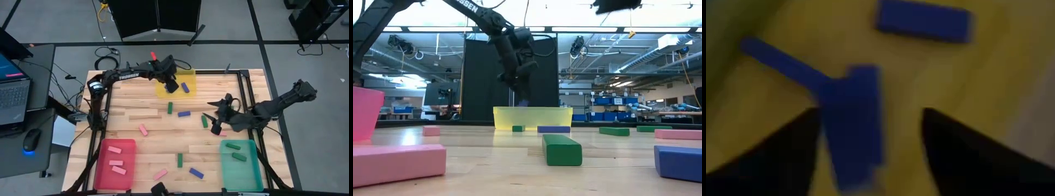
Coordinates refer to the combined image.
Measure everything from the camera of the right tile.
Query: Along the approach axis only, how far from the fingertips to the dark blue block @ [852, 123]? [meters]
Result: Estimated 0.074 meters.
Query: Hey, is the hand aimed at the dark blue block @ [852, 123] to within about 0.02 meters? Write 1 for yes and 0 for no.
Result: 0
